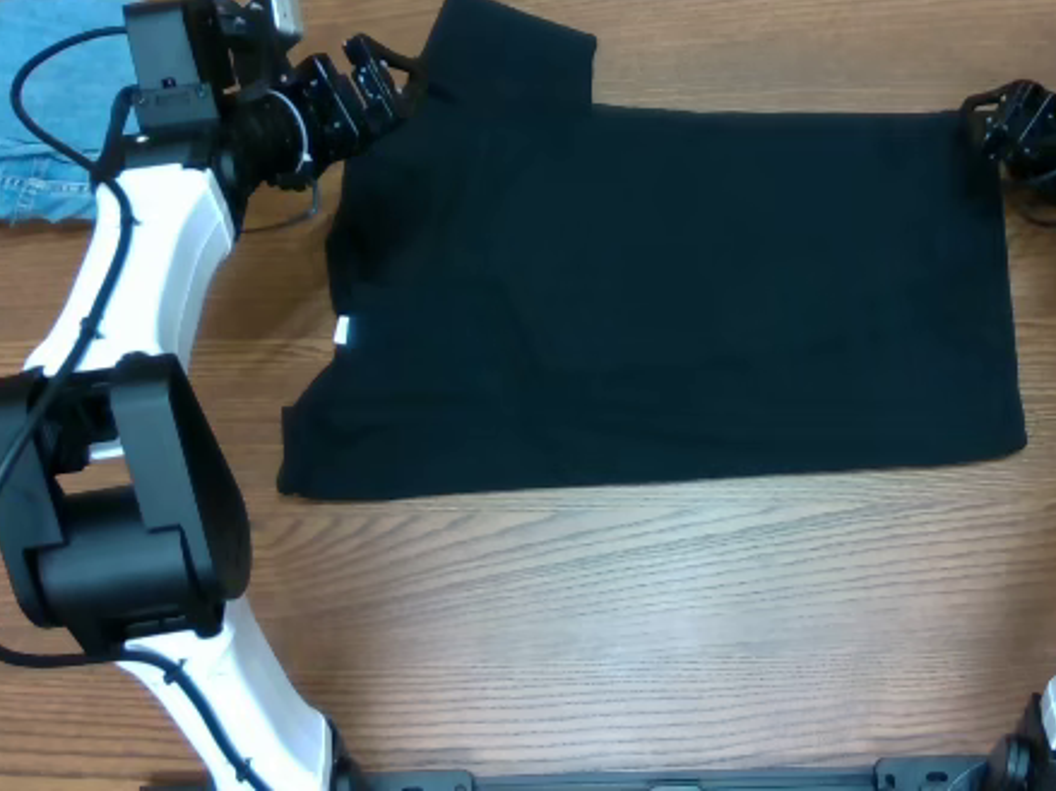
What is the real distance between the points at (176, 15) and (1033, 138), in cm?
65.5
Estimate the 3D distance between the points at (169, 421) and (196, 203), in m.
0.176
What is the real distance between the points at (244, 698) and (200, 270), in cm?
23.2
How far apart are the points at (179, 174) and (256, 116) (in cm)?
14.0
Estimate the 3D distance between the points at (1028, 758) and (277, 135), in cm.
64.3
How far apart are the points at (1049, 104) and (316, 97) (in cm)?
57.9
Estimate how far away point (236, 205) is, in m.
0.669
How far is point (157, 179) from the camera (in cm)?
61.3
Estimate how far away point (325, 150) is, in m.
0.793
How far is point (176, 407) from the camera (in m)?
0.479
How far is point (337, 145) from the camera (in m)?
0.785
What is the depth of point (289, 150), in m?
0.763
